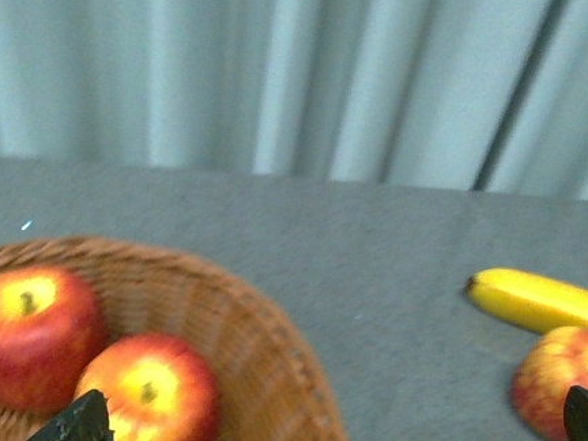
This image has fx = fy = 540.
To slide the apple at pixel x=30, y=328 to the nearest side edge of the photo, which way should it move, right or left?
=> Left.
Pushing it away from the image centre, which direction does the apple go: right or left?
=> Left.
